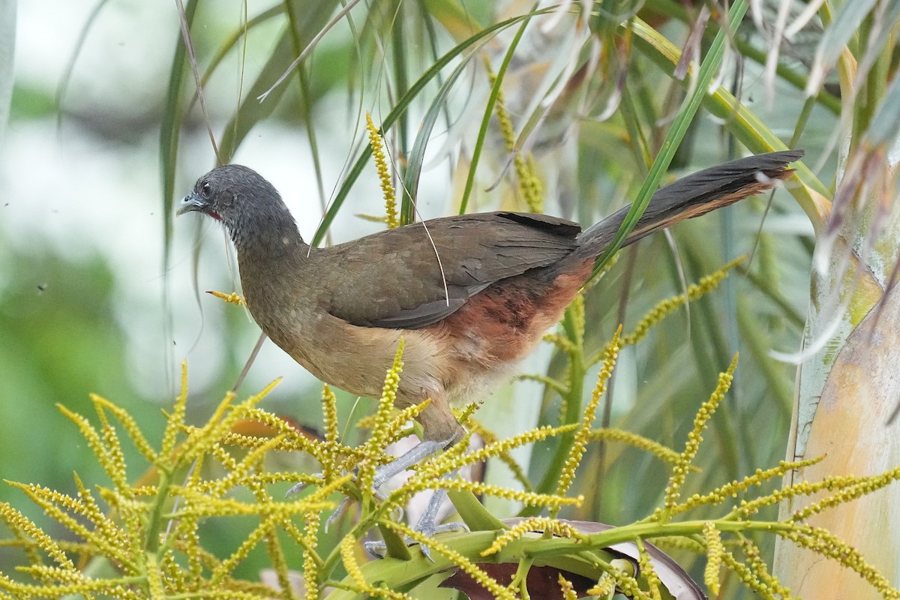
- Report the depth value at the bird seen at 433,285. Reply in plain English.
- Roughly 1184 mm from the viewpoint.
